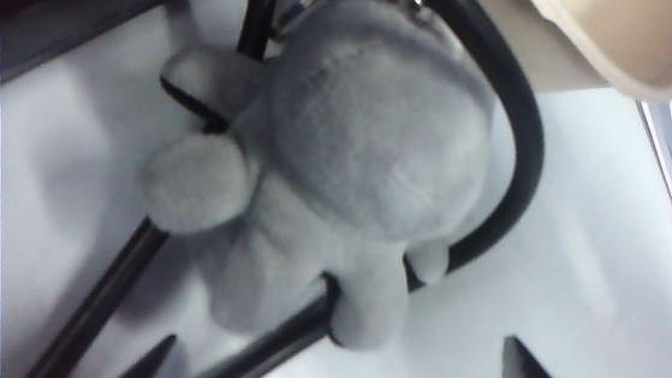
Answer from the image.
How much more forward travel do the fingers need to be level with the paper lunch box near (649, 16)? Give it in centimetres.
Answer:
14.4cm.
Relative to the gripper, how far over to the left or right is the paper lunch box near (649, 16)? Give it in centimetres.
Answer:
10.7cm to the right.
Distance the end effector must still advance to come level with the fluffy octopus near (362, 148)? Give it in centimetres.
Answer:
2.6cm.
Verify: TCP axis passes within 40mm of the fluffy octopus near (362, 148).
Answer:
Yes.
